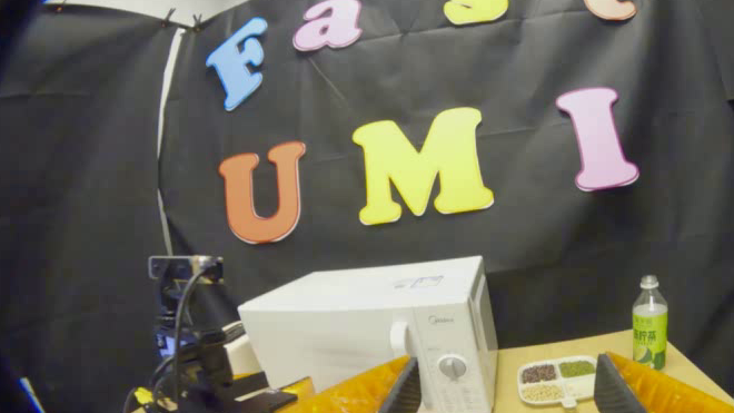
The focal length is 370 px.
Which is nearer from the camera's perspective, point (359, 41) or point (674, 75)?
point (674, 75)

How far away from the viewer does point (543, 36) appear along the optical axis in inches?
29.60

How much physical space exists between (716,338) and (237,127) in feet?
5.122

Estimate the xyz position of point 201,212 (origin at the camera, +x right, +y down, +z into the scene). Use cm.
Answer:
(-52.7, 1.2, 102.9)

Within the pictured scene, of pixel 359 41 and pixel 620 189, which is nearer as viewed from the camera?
pixel 620 189

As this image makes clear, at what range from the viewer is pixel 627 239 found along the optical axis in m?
0.672

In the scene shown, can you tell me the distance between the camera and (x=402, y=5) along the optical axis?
2.918ft

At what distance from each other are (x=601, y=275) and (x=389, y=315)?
0.559 metres

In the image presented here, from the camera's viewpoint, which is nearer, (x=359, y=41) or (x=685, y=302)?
(x=685, y=302)

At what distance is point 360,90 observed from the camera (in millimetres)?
920

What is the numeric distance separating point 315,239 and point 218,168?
402 millimetres

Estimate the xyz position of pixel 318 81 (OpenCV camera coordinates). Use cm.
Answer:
(-15.9, -39.0, 95.5)

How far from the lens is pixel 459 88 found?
0.835m

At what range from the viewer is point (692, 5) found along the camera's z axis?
554 millimetres

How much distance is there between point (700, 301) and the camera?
58.1cm

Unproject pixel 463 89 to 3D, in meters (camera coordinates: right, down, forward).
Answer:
(0.223, -0.337, 0.832)

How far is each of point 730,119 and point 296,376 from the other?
3.997 feet

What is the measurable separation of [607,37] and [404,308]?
2.972 feet

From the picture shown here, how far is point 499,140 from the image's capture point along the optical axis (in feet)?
2.607

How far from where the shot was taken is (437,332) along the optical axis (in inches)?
18.29

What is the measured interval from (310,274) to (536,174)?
61.4 cm
